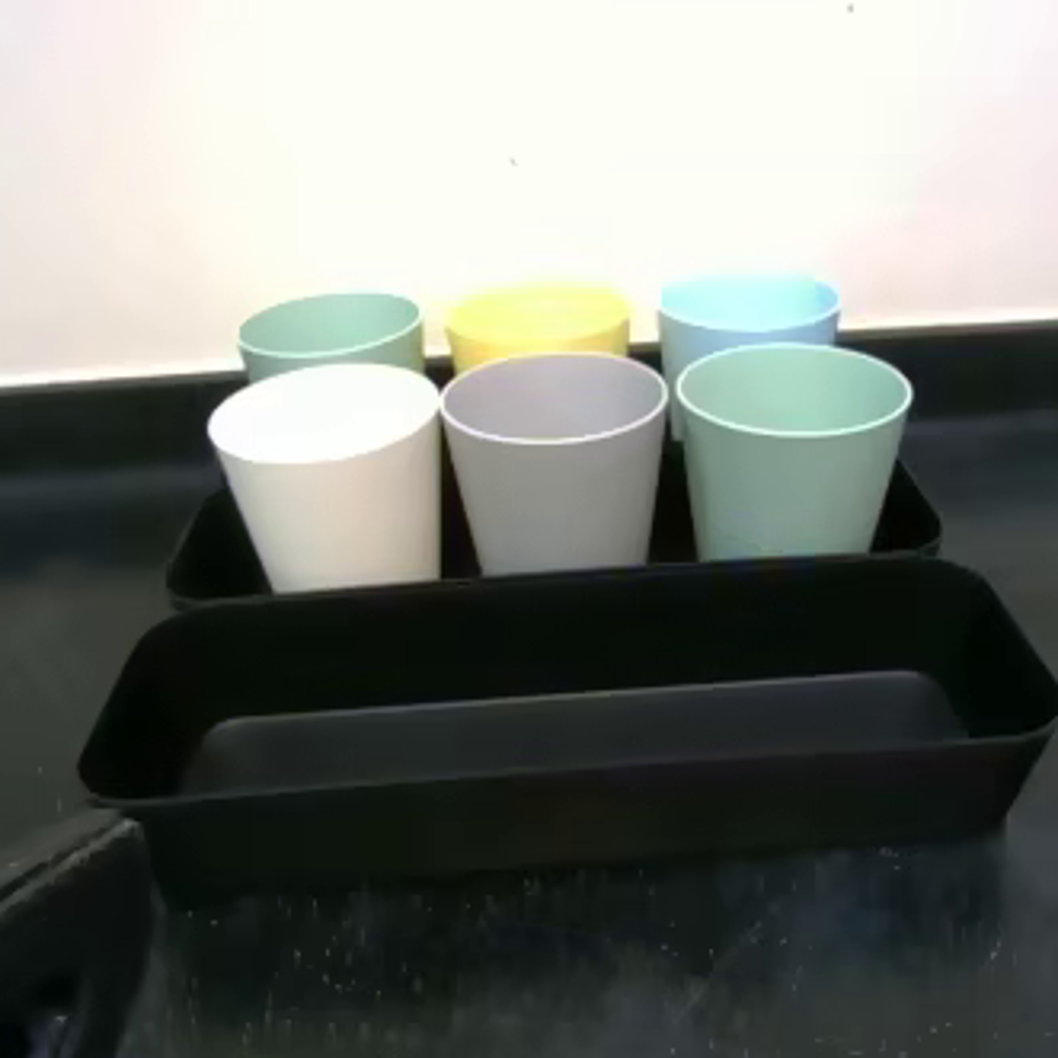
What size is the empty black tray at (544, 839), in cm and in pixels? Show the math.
True span ≈ 27.2 cm
Edge pixels: (80, 763), (1051, 677)
Span in the image = √((1051 − 80)² + (763 − 677)²) = 975 px
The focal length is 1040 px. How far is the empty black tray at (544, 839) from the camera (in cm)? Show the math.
Depth = focal length × true span / span in the image = 1040 × 27.2 / 975 = 29.0 cm
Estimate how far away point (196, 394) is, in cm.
48.9
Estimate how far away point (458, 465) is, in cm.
36.0
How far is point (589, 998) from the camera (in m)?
0.251
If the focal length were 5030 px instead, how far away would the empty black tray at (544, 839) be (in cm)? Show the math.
Depth = focal length × true span / span in the image = 5030 × 27.2 / 975 = 140.3 cm
